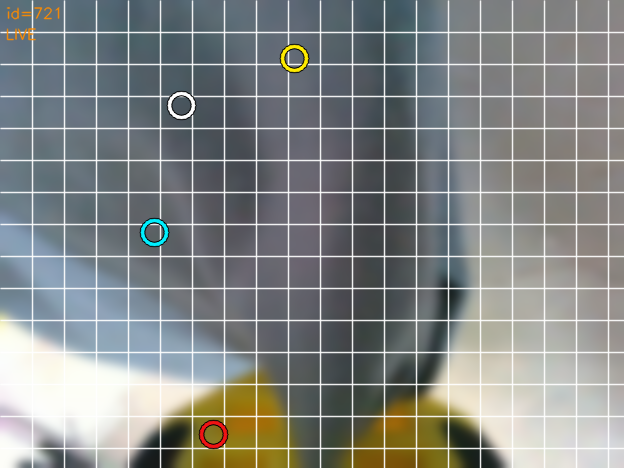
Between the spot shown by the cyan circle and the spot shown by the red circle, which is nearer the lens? The spot shown by the red circle is in front.
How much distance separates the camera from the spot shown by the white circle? About 79mm.
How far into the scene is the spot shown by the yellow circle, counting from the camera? Close to 65mm.
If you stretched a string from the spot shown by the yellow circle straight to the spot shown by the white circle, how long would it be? Around 28mm.
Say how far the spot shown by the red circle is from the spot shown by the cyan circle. Roughly 59mm in a straight line.
